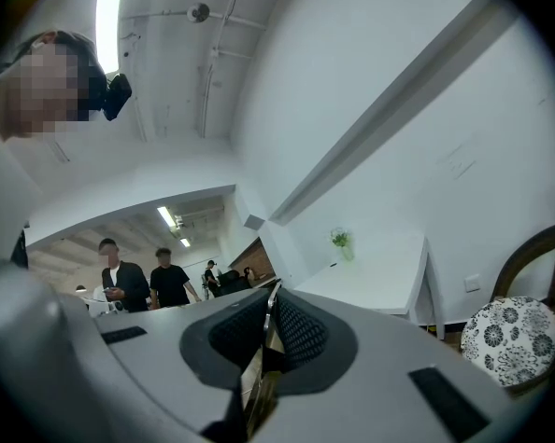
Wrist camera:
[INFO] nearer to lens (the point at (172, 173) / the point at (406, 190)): the point at (406, 190)
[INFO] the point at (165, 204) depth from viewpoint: 5.4ft
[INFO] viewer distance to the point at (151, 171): 5.0ft
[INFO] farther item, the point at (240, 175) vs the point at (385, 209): the point at (240, 175)
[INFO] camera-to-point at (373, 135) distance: 2.3ft
